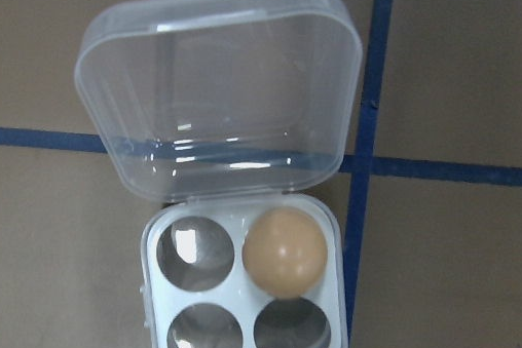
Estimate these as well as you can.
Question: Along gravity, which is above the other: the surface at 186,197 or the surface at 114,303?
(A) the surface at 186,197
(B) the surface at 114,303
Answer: A

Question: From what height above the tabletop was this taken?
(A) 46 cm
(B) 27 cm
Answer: B

